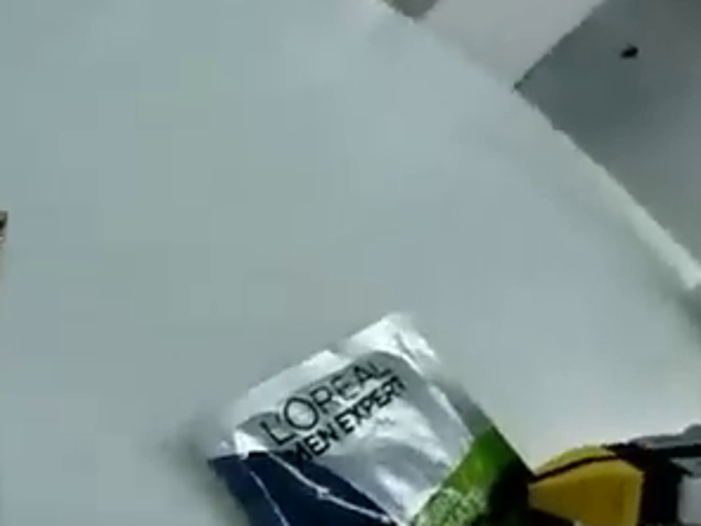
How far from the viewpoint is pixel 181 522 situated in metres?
0.11

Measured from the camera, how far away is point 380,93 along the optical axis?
1.440ft

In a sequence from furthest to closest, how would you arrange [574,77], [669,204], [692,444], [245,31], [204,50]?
[574,77], [669,204], [245,31], [204,50], [692,444]

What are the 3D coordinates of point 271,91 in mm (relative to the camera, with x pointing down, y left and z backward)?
(-115, 54, -316)

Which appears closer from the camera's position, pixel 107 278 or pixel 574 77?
pixel 107 278

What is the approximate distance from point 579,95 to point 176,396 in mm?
3242

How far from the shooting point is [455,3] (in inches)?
92.17

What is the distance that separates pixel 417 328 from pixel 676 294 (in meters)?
0.73

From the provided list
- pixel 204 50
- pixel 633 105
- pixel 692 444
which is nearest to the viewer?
pixel 692 444

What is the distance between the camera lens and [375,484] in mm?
150

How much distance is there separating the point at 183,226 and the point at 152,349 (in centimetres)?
6.0

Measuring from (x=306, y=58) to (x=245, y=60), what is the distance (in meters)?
0.09

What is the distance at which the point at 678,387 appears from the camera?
41.6 cm

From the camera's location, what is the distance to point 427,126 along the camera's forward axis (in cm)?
45.0

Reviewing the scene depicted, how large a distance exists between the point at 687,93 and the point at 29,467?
306.0cm

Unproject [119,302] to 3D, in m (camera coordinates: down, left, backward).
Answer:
(0.009, 0.074, -0.150)

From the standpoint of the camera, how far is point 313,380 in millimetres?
168

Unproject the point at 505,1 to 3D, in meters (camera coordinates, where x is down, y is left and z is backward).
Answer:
(-1.439, -0.751, -2.334)

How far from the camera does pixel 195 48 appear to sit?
0.31 meters

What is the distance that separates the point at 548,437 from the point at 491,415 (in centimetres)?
4.2

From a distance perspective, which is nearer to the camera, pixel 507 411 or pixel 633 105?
pixel 507 411

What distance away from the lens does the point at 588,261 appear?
1.569ft

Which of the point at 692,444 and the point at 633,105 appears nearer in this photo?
the point at 692,444
